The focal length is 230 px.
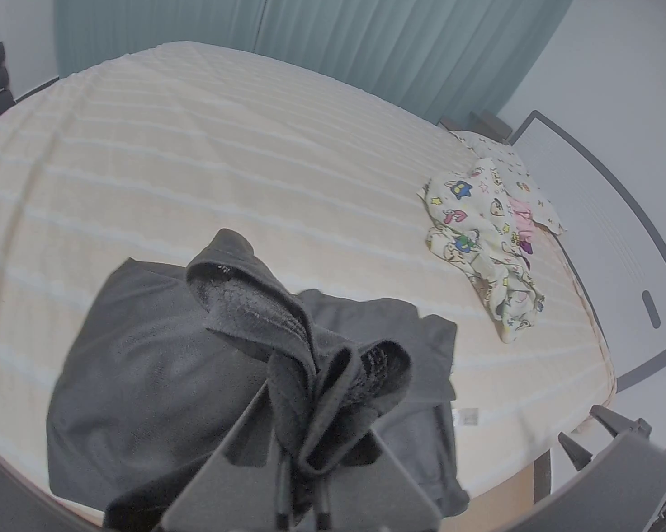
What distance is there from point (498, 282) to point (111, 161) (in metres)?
0.611

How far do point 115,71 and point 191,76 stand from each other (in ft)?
0.767

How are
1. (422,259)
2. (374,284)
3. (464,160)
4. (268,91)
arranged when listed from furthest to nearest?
(464,160)
(268,91)
(422,259)
(374,284)

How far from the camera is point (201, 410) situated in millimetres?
127

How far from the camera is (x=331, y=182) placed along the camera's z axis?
0.376 m

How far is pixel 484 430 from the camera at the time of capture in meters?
0.238

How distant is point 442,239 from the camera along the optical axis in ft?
1.251

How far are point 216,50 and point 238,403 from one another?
1230mm

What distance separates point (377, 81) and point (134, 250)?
160.7cm

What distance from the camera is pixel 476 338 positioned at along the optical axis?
1.059ft

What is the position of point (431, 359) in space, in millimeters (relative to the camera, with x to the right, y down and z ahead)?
(103, 96, 229)

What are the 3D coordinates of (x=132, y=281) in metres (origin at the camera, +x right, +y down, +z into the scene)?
(-0.166, 0.015, 0.154)

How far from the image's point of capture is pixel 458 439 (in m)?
0.218

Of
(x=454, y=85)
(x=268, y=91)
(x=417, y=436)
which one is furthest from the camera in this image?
(x=454, y=85)

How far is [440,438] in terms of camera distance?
0.195 m

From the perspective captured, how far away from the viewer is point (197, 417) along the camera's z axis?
0.123 meters

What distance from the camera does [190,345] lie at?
146 mm

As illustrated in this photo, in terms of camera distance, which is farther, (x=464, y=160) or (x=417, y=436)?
(x=464, y=160)

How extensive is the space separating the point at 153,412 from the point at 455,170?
0.929 meters

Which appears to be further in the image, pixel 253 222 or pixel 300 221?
pixel 300 221

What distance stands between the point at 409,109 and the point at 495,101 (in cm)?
71.4

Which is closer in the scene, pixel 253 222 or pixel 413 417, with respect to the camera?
pixel 413 417

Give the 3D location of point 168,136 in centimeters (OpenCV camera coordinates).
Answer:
(-25.5, -20.6, 28.2)
